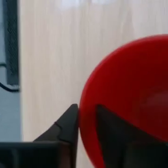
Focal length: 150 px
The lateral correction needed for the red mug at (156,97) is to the right.
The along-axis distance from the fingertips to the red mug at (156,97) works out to 2.2 centimeters.
